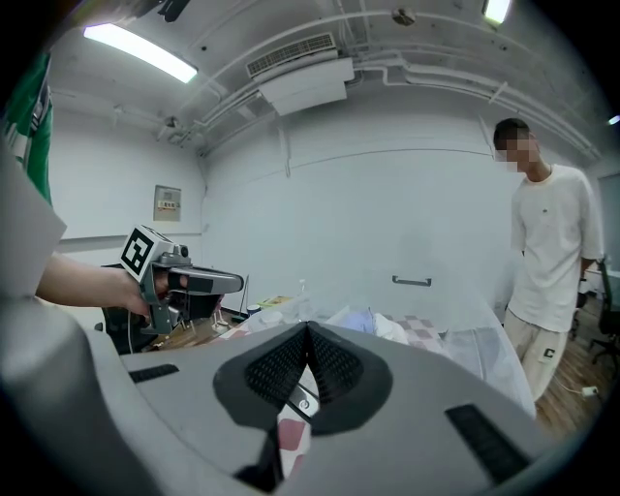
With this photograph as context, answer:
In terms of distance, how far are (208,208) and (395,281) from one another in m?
2.85

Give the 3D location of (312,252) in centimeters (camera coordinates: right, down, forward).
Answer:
(2.8, 1.3, 166.6)

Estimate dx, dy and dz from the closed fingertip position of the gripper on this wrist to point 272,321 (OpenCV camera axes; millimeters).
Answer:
(-166, 272, 527)

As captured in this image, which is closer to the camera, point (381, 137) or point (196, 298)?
point (196, 298)

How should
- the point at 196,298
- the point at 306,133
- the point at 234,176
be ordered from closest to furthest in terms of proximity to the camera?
1. the point at 196,298
2. the point at 306,133
3. the point at 234,176

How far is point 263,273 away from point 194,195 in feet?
6.24

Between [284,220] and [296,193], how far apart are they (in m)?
0.36

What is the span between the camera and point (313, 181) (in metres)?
1.60

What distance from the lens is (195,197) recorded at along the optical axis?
210.8cm

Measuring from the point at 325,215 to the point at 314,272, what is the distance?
659 mm

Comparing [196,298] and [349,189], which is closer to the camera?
[196,298]

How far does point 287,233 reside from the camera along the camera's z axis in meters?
1.75

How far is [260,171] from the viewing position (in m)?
1.83

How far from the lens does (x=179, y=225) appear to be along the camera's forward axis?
6.213 feet

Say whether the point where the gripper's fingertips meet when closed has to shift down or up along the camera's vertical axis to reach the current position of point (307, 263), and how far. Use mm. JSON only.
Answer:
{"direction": "down", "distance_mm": 84}

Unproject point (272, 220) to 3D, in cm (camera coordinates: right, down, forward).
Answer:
(-47.4, -39.4, 181.3)

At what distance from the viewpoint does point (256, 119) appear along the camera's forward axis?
5.415 ft

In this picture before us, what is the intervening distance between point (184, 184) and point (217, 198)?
25.91 inches

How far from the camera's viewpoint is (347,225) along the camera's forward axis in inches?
59.54

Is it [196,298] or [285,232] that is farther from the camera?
[285,232]

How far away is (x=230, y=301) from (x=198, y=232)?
4.397 ft

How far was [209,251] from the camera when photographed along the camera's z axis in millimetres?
2278

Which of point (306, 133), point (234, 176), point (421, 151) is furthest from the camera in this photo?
point (234, 176)

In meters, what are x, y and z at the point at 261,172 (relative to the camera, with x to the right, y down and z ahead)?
(-0.674, -1.084, 1.829)

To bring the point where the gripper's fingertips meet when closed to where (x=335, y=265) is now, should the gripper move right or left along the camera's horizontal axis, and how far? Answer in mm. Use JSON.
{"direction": "right", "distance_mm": 289}

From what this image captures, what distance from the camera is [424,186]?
3.942 ft

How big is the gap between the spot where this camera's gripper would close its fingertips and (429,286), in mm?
660
